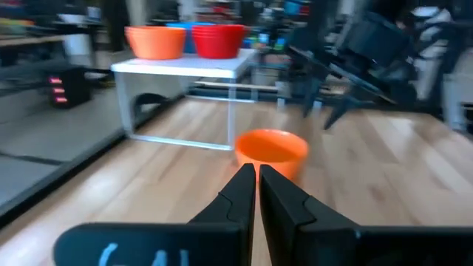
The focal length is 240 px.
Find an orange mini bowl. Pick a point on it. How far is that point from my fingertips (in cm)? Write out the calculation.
Where the fingertips would meet: at (260, 177), depth ~ 11.0 cm
Orange mini bowl: at (157, 41), depth ~ 46.6 cm
Forward = object depth - fingertip depth = 46.6 - 11.0 = 35.6 cm
Right of the fingertips ~ -16.8 cm
Down from the fingertips ~ -20.3 cm
Total distance = sqrt(forward**2 + right**2 + down**2) = sqrt(35.6**2 + (-16.8)**2 + (-20.3)**2) = 44.3 cm
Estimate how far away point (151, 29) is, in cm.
45.2
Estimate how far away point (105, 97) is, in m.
3.147
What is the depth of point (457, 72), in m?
0.564
